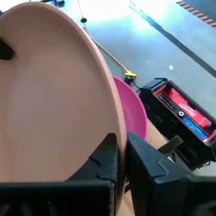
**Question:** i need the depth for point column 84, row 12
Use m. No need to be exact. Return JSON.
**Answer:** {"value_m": 2.2}

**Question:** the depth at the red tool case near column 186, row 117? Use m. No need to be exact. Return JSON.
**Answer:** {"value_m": 1.0}

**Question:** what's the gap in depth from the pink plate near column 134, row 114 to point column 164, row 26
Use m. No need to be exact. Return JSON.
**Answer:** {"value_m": 1.8}

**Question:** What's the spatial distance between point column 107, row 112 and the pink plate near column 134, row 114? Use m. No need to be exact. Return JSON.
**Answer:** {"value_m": 0.2}

